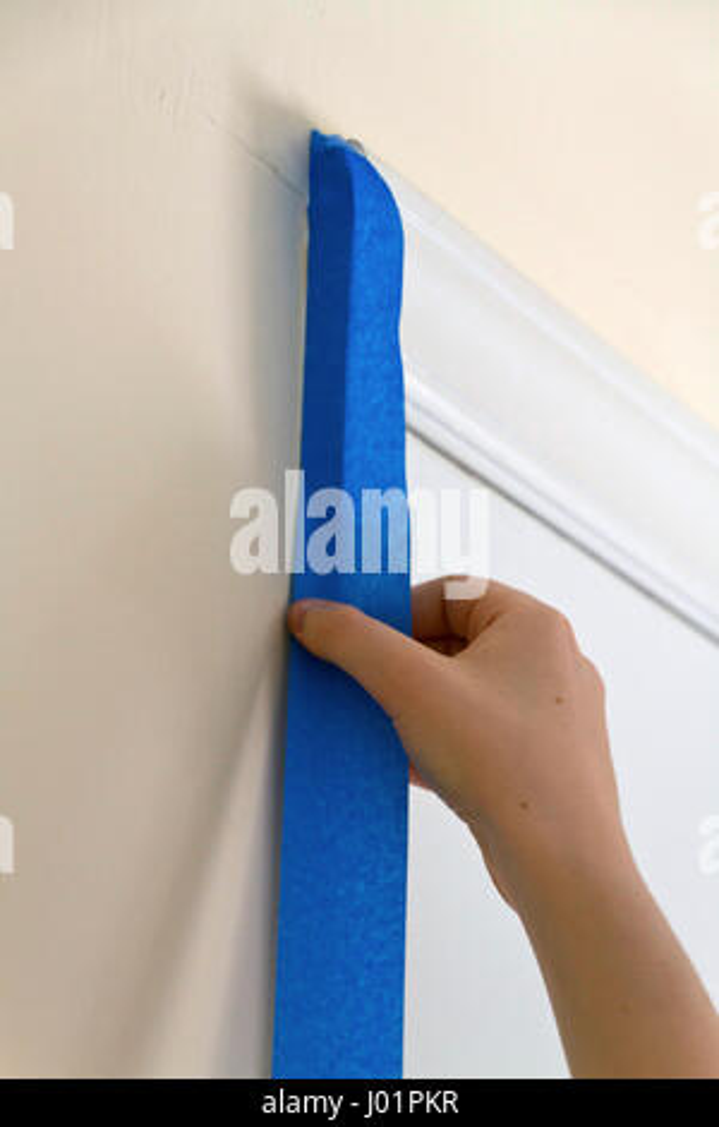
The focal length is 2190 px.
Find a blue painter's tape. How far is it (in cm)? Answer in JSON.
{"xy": [324, 703], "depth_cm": 82.8}
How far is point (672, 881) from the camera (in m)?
1.03
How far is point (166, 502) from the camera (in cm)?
80.7
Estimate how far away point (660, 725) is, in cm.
104.9
